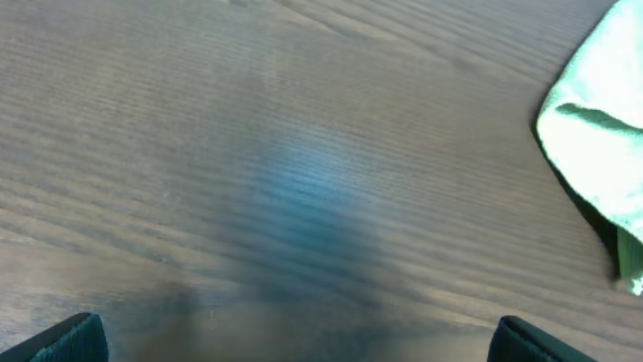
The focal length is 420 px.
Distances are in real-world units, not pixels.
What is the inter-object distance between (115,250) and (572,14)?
422 mm

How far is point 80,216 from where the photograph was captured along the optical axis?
17.8cm

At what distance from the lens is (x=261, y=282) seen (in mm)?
188

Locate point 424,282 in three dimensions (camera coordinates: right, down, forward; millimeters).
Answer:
(51, 51, 213)

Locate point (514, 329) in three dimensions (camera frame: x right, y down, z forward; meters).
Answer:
(0.040, 0.031, 0.089)

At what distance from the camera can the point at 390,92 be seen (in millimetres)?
274

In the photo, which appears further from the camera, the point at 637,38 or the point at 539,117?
the point at 637,38

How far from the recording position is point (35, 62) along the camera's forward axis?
0.685 feet

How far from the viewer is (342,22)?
294mm

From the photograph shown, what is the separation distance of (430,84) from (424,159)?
0.210ft

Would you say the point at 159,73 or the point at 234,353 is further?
the point at 159,73

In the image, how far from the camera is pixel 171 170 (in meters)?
0.20

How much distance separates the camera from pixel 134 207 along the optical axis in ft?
0.62

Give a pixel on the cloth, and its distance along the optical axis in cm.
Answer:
(639, 160), 30.5 cm

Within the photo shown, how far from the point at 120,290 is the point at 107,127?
0.08m

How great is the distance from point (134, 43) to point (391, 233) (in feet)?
0.59

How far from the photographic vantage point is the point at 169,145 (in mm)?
208

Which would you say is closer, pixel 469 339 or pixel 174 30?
pixel 469 339
